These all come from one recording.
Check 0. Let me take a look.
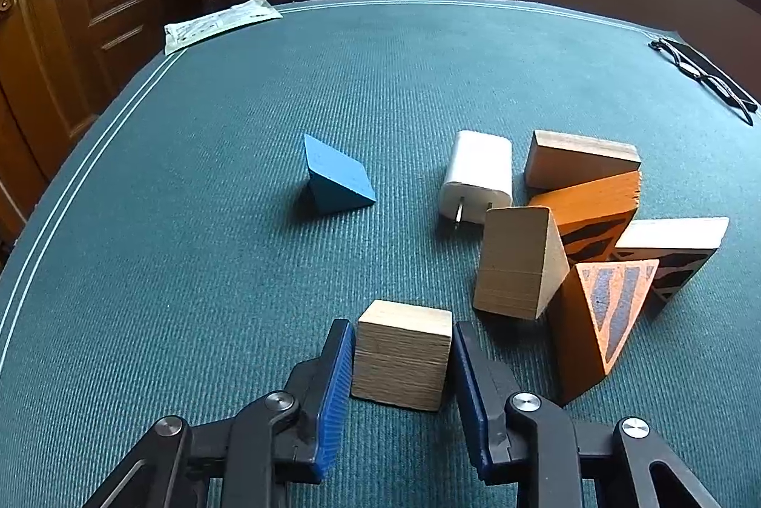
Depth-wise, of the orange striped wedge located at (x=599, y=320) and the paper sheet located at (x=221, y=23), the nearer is the orange striped wedge.
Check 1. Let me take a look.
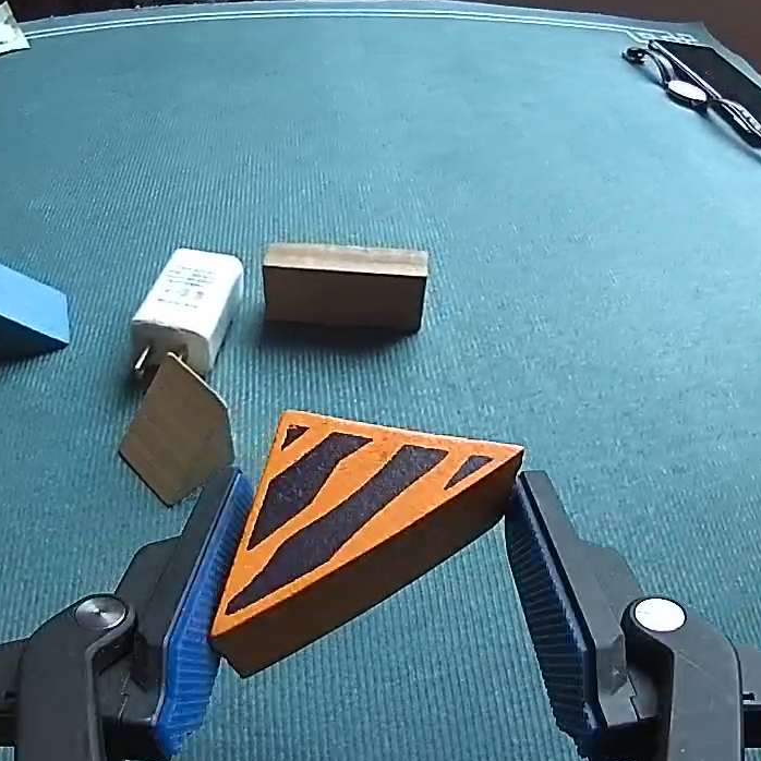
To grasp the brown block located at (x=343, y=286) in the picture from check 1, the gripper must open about 3.2 cm.
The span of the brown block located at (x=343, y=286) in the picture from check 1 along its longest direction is 5.9 cm.
